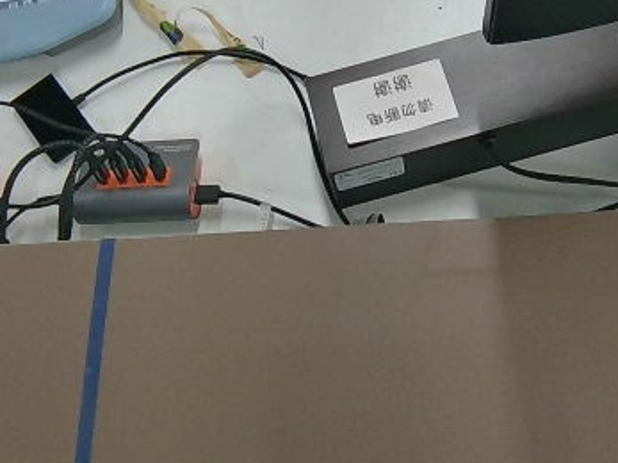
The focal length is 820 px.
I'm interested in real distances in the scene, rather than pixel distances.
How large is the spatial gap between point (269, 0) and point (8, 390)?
380 mm

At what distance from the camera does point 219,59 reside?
2.264 feet

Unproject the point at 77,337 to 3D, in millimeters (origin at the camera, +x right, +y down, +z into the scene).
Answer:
(-143, 65, 520)

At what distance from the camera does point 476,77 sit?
572mm

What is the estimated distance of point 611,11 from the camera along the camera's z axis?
19.11 inches

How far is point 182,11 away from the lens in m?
0.711

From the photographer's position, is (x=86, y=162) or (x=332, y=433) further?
(x=86, y=162)

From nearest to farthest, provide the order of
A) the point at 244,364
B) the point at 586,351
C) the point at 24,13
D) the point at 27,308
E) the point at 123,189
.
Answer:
the point at 586,351 < the point at 244,364 < the point at 27,308 < the point at 123,189 < the point at 24,13

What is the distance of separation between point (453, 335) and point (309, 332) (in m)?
0.085

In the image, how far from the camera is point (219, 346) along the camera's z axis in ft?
1.647

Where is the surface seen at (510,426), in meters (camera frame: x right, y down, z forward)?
(0.112, 0.109, 0.459)

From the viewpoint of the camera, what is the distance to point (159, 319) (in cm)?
51.4

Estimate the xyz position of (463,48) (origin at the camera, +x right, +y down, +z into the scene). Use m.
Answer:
(0.111, -0.131, 0.581)

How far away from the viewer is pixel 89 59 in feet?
2.327

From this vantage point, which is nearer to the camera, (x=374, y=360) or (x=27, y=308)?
(x=374, y=360)

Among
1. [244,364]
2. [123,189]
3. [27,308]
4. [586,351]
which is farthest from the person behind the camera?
[123,189]

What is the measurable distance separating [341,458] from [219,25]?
39.3cm

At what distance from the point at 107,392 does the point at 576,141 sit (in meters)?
0.373

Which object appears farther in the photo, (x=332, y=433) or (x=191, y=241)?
(x=191, y=241)

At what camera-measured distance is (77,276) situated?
1.749 feet

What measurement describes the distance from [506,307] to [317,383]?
0.391 ft

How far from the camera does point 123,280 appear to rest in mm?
526

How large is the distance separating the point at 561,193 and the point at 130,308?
0.320 metres
